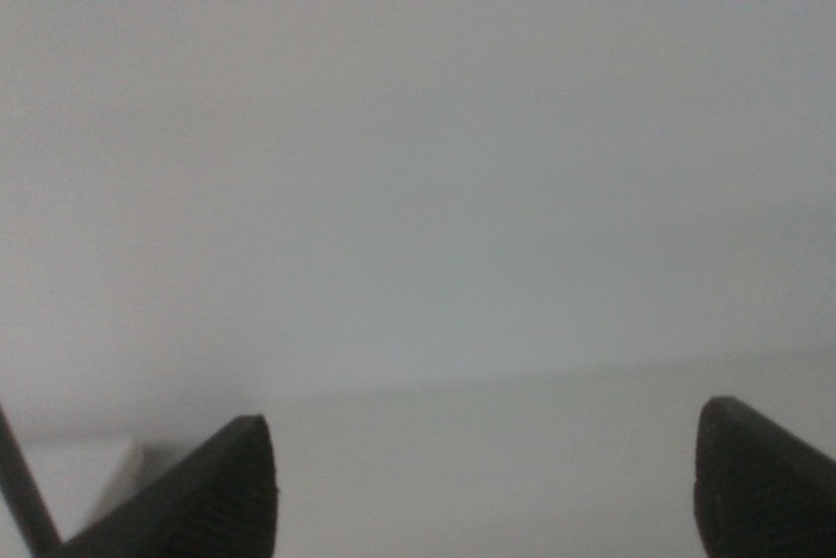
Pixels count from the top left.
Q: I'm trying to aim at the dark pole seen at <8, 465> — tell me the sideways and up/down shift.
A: 0.277 m left, 0.186 m down
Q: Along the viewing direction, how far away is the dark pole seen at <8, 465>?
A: approx. 0.417 m
